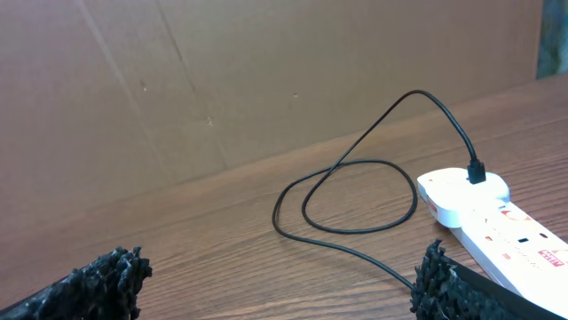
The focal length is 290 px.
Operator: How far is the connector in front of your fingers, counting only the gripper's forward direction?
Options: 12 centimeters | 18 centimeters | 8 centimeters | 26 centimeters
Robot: 18 centimeters
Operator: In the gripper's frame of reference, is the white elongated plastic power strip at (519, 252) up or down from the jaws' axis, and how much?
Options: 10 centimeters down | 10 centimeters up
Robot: 10 centimeters down
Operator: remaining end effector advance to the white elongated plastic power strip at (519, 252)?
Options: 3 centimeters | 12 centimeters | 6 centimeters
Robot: 12 centimeters
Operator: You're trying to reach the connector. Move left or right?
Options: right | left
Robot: right
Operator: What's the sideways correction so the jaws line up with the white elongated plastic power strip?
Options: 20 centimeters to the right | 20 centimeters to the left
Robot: 20 centimeters to the right
